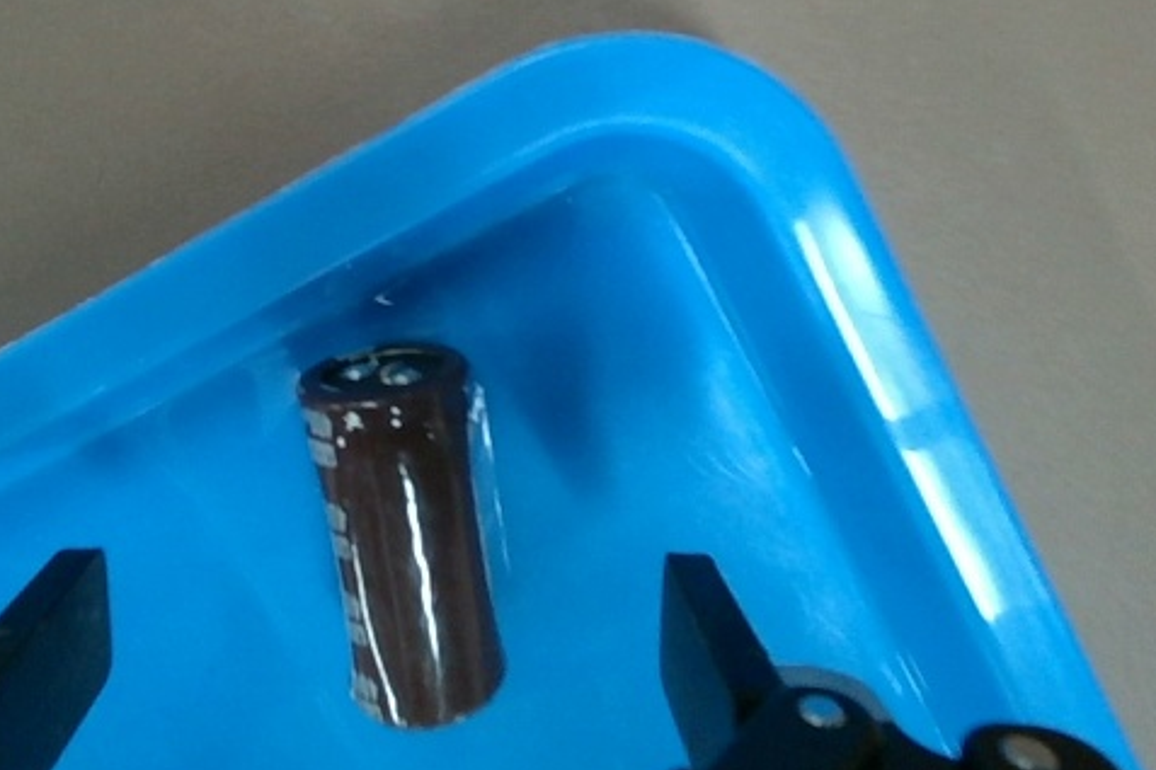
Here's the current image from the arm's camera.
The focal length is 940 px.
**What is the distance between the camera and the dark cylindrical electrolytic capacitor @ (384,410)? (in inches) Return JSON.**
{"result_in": 5.9}

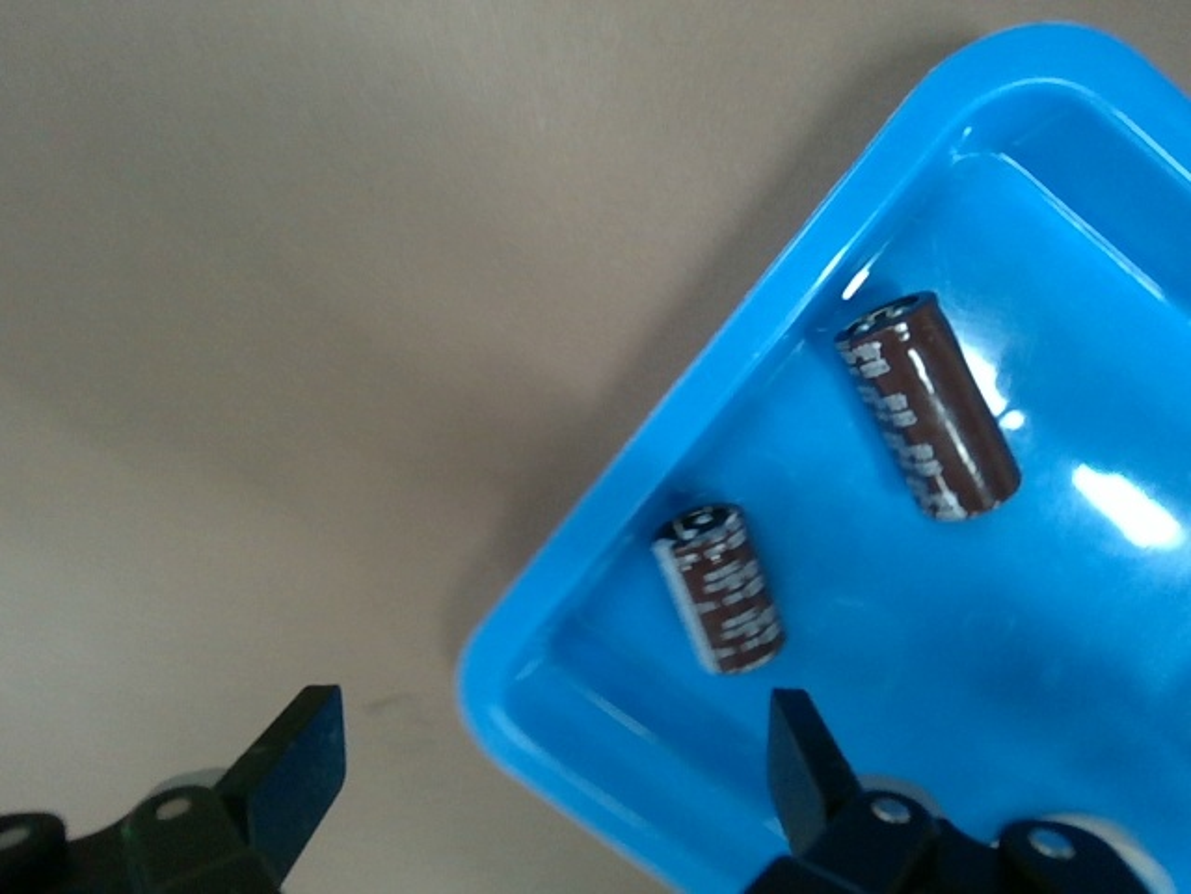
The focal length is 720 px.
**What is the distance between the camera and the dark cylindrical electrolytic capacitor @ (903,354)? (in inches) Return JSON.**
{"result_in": 7.6}

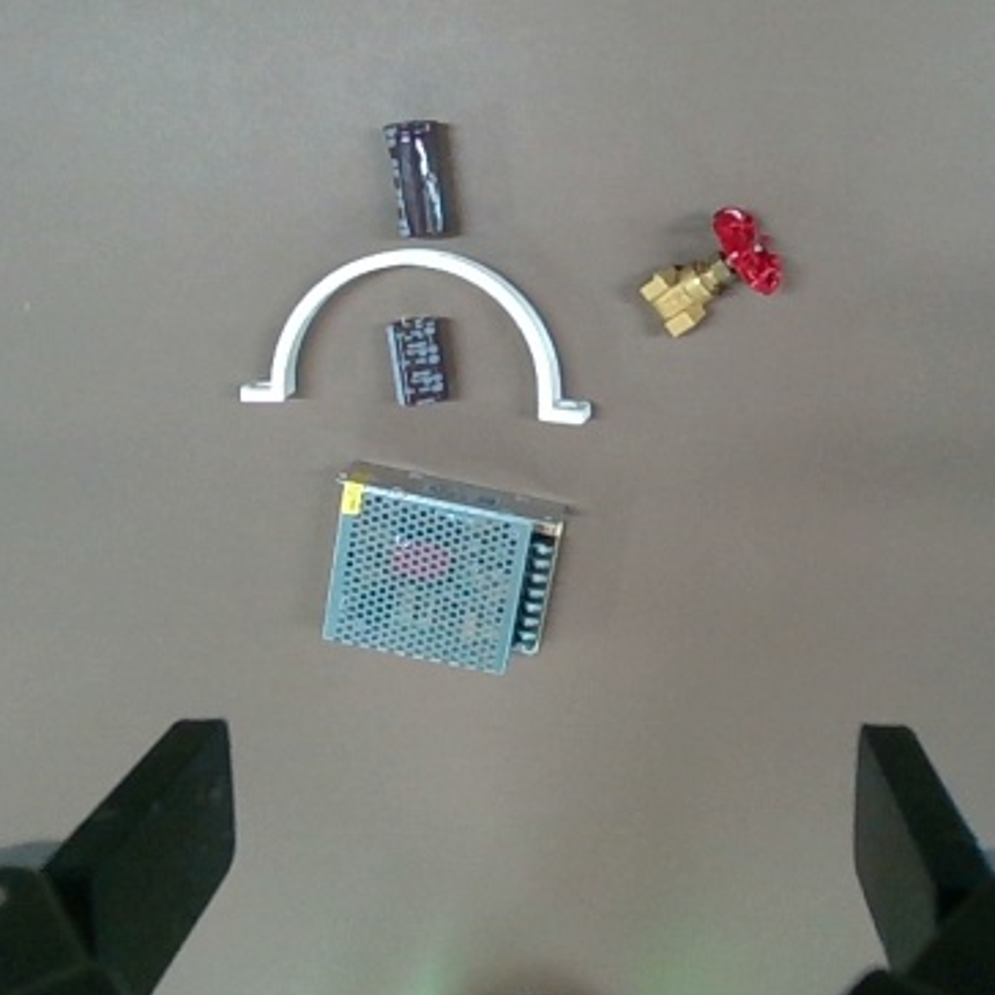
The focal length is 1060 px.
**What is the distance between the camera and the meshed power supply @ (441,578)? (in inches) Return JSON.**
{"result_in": 24.0}

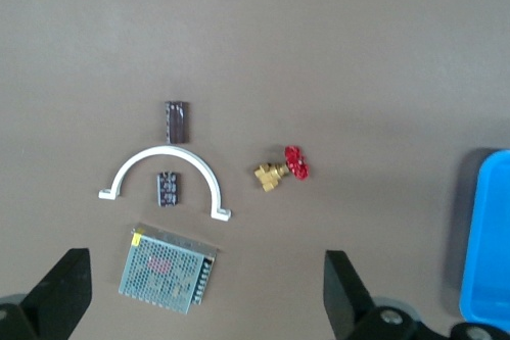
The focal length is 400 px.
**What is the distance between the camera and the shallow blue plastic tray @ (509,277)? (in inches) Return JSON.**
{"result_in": 23.2}

